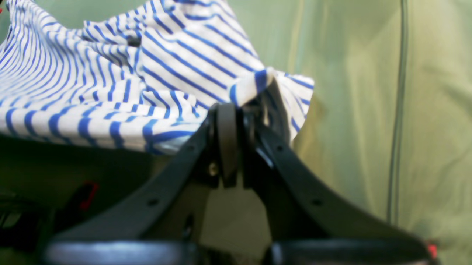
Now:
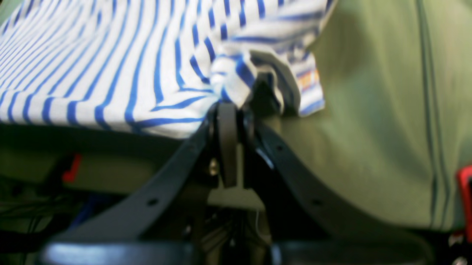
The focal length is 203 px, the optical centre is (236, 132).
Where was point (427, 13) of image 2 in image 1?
[407, 124]
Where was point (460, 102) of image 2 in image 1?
[421, 200]
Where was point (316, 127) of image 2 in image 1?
hidden
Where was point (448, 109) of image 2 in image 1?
[412, 204]
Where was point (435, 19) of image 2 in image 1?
[412, 130]
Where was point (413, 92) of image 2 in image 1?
[389, 186]
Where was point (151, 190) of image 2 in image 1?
on the gripper
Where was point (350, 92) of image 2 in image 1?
[343, 176]
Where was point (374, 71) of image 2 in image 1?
[363, 163]
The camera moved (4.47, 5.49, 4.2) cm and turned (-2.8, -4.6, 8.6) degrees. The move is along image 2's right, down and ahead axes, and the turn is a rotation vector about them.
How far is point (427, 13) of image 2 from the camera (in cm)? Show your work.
Match in image 1: (407, 124)
Lens distortion: small
Without the rotation = (407, 124) rotated by (2.8, 4.6, -8.6) degrees = (434, 84)
Disparity in y = 84 - 13 = 71 px
Pixels from centre = 84 - 132 = -48 px
Depth = (focal length * move down - pixels from centre * move ahead) / disparity = (203 * 5.49 - (-48) * 4.2) / 71 = (1114.47 - (-201.6)) / 71 = 1316.07 / 71 = 18.5 cm
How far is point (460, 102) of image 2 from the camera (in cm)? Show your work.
Match in image 1: (421, 200)
Lens distortion: small
Without the rotation = (421, 200) rotated by (2.8, 4.6, -8.6) degrees = (459, 163)
Disparity in y = 163 - 102 = 61 px
Pixels from centre = 163 - 132 = 31 px
Depth = (focal length * move down - pixels from centre * move ahead) / disparity = (203 * 5.49 - 31 * 4.2) / 61 = (1114.47 - 130.2) / 61 = 984.27 / 61 = 16.1 cm
